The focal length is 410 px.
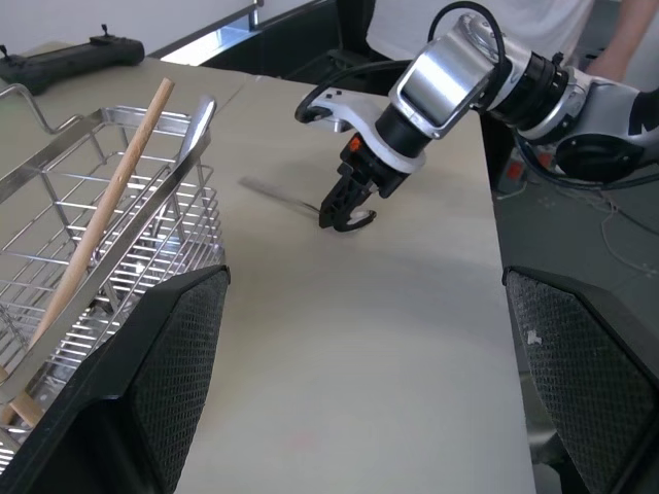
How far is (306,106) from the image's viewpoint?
0.33 m

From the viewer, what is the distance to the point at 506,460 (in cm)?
26.1

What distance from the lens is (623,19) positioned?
0.87m

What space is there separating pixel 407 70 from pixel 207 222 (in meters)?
0.19

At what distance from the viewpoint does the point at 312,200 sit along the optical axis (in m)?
0.45

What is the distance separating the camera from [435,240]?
1.371 feet

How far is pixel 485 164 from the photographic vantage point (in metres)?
0.55

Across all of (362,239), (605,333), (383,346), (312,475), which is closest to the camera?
(605,333)

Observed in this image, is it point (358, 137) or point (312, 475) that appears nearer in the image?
point (312, 475)

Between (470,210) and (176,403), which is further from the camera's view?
(470,210)

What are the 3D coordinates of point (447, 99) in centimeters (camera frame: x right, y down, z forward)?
(8.9, -11.2, 30.4)

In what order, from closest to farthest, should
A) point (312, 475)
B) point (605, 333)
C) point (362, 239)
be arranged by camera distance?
point (605, 333)
point (312, 475)
point (362, 239)

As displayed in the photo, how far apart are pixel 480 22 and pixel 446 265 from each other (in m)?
0.21

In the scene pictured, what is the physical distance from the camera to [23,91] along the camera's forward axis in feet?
0.74

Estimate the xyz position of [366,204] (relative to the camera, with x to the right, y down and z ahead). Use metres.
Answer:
(0.042, -0.050, 0.451)

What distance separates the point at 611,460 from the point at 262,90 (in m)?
0.68

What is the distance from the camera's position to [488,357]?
0.32 meters

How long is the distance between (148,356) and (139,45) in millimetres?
772

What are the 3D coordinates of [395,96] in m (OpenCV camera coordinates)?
(0.053, -0.121, 0.321)

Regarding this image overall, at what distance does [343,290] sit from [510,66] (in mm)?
226

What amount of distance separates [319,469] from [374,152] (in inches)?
9.38

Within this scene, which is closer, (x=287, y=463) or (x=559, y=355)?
(x=559, y=355)

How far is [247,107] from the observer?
60.1 cm
